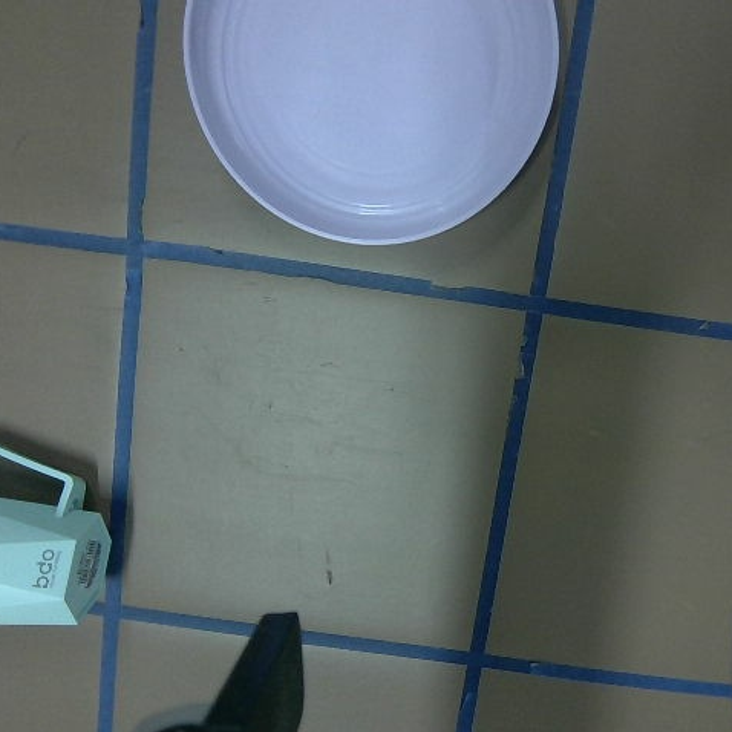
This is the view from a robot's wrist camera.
The sideways correction needed to align the end effector with the plate @ <374, 121> is 63 millimetres left.
The TCP, moving up or down in the tool frame to center on the plate @ <374, 121>, needs to go 170 millimetres up.
The plate @ <374, 121> has a depth from the camera of 404 millimetres.
